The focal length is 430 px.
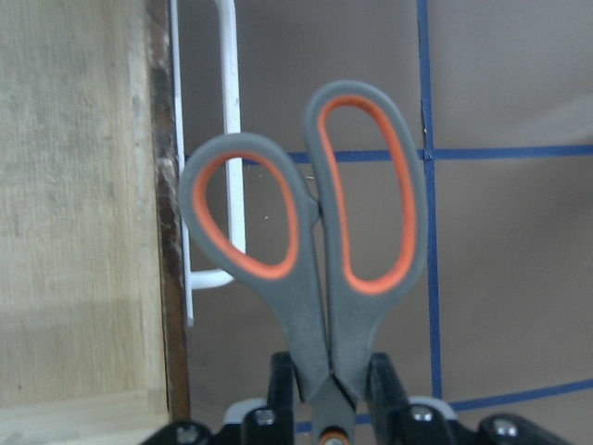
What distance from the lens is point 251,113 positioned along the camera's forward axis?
371 mm

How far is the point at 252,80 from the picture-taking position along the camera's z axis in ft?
1.211

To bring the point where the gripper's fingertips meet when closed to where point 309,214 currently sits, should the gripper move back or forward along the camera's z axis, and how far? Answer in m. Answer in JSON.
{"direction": "back", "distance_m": 0.022}

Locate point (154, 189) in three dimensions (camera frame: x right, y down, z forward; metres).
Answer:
(-0.072, -0.017, 0.216)

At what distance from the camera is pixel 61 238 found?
0.244 metres

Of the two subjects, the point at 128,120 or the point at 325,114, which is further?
the point at 128,120

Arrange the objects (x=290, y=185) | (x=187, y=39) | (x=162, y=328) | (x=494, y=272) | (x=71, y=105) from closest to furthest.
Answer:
(x=290, y=185), (x=162, y=328), (x=71, y=105), (x=187, y=39), (x=494, y=272)

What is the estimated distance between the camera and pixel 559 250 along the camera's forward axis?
0.428 m

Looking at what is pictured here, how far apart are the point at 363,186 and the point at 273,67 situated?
13.1cm

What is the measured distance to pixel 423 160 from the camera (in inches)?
15.74

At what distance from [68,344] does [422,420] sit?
0.708 feet

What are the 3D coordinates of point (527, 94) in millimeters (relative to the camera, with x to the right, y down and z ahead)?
(221, -125, 412)

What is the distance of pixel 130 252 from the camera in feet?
0.840

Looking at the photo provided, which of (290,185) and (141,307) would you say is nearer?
(290,185)

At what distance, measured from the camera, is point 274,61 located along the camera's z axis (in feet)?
1.219

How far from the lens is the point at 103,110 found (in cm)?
24.7

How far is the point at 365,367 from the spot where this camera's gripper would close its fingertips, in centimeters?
2.3

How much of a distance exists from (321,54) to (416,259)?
282 mm

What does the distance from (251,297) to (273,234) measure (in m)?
0.059

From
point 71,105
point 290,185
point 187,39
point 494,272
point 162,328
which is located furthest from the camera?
point 494,272

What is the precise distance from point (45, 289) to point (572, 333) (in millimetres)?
470

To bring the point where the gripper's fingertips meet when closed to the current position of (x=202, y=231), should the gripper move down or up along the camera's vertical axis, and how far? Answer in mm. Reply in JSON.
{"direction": "up", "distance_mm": 55}

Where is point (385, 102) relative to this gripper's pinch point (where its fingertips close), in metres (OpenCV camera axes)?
(0.026, -0.111, 0.026)

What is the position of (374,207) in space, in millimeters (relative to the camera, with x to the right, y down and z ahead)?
(71, -16, 394)

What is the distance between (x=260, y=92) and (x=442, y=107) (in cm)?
16.9

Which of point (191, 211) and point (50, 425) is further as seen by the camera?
point (50, 425)

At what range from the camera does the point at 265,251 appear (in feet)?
1.245
